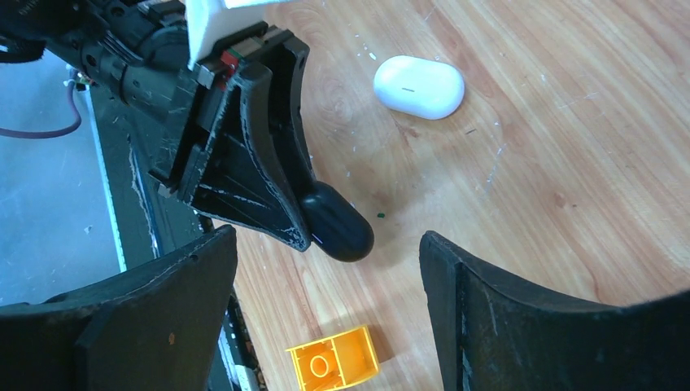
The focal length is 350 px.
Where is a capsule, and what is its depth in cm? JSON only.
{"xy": [338, 230], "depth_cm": 22.3}
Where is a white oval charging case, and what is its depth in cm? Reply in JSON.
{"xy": [420, 85], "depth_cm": 24.1}
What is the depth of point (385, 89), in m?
0.256
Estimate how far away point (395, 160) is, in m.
0.267
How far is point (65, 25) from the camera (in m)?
0.161
